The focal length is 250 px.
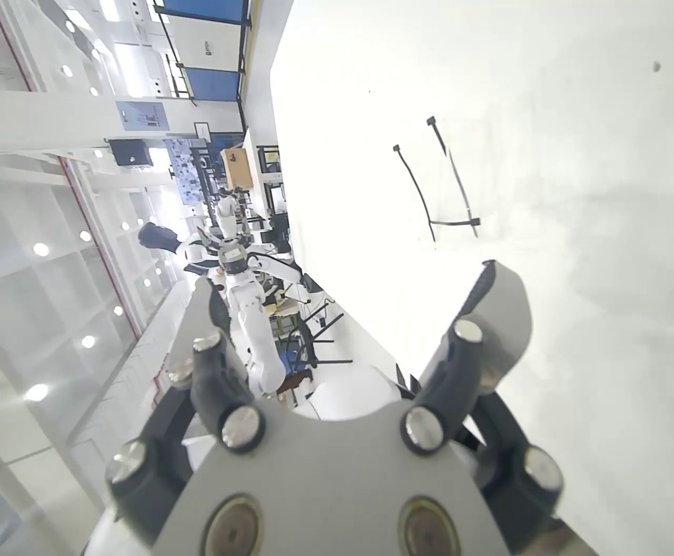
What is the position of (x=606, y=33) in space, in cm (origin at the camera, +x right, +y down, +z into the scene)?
(13.0, -11.5, 11.5)

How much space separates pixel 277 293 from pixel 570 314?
3.564 meters

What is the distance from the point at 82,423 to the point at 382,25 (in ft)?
17.029

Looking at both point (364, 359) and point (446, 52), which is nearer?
point (446, 52)

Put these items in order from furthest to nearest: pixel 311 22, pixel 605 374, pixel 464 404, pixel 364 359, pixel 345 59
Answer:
1. pixel 364 359
2. pixel 311 22
3. pixel 345 59
4. pixel 605 374
5. pixel 464 404

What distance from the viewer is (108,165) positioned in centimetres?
423.4

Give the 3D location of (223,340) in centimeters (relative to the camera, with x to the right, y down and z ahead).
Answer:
(-4.3, 2.7, 8.5)

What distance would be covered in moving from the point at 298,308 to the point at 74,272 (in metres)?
3.616

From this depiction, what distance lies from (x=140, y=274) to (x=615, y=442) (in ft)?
21.336

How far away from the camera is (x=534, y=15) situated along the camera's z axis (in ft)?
0.452

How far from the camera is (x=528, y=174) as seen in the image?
159 millimetres

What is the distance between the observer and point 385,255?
1.091 feet

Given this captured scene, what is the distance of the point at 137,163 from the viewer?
13.957 ft

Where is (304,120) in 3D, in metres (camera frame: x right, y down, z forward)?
(-0.078, -0.314, 0.506)

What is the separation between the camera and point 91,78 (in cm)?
396.8

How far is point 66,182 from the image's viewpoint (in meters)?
3.853

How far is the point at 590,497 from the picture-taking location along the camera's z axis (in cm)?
16.3

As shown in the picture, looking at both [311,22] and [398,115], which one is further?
[311,22]

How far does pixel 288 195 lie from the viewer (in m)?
0.776

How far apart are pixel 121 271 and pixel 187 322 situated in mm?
5904

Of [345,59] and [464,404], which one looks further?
[345,59]

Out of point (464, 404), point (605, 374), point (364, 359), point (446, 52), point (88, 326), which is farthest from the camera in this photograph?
point (88, 326)

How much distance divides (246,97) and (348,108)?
5.200m
